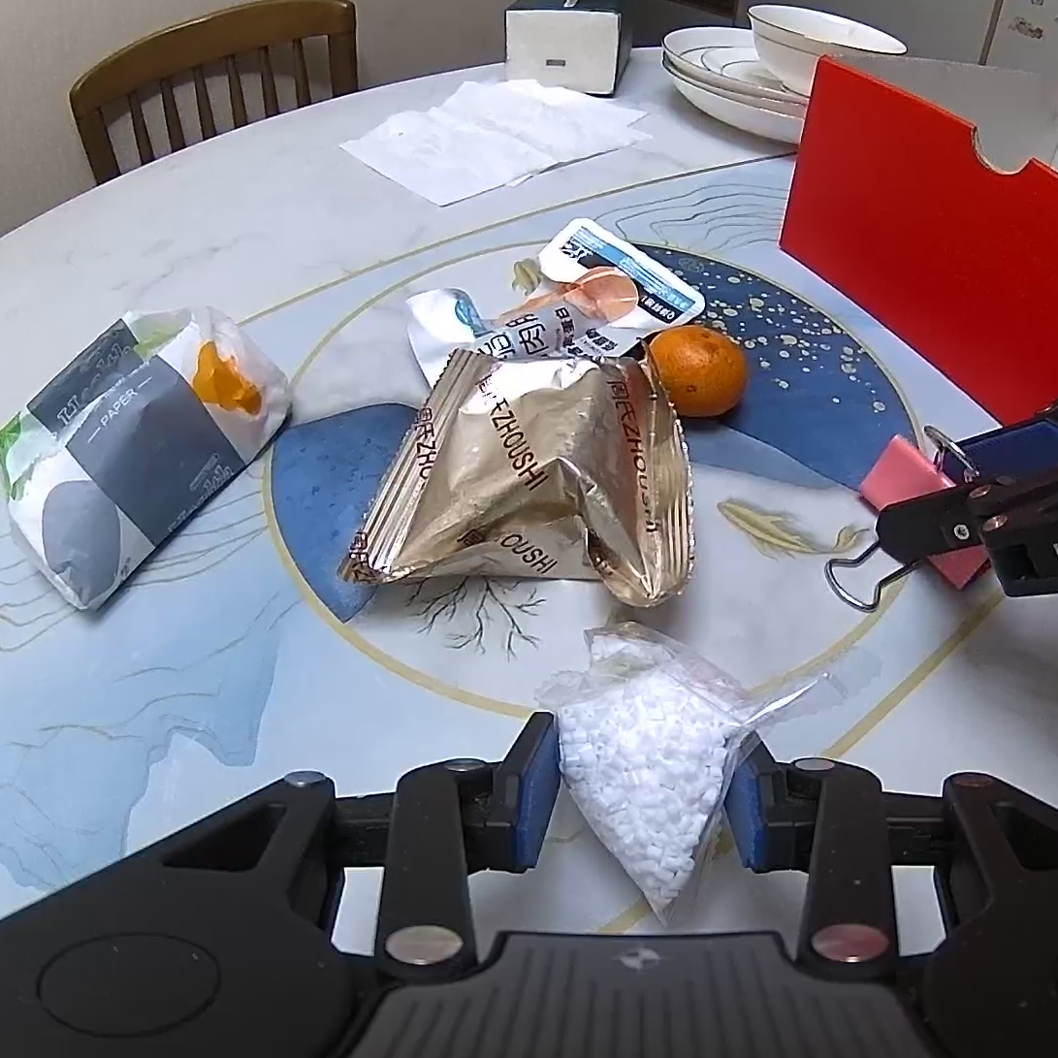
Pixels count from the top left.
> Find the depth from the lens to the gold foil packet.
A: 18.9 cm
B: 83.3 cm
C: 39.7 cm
A
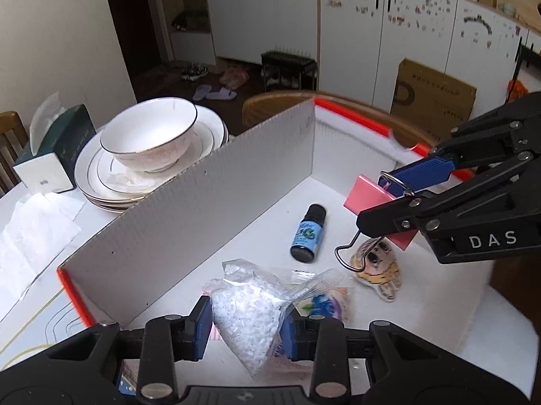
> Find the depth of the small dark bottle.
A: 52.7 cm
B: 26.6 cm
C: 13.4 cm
B
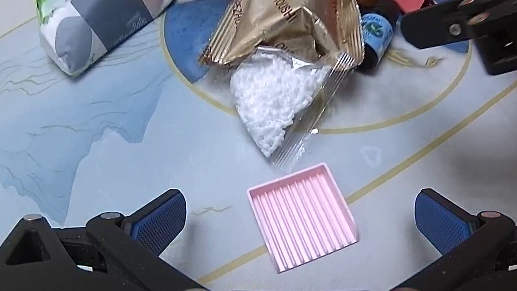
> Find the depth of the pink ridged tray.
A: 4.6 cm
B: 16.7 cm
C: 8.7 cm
B
